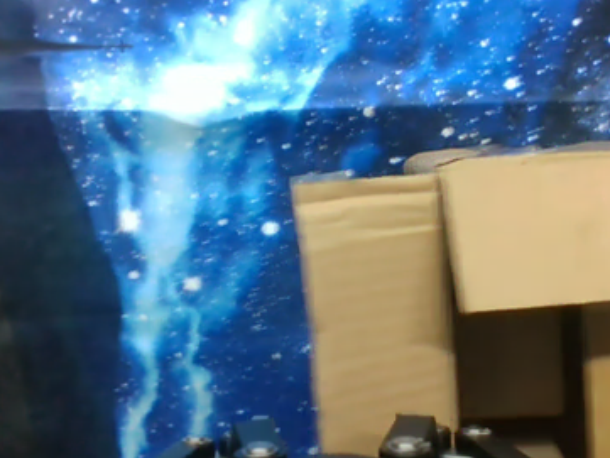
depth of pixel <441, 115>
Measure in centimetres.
41.5 cm
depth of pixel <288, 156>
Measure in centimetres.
42.1 cm
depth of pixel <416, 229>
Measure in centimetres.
28.0 cm
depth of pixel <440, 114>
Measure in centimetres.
41.5 cm
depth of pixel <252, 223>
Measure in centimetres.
42.7 cm
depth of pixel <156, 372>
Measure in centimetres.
44.0 cm
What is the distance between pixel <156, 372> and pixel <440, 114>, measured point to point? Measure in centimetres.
21.0 cm
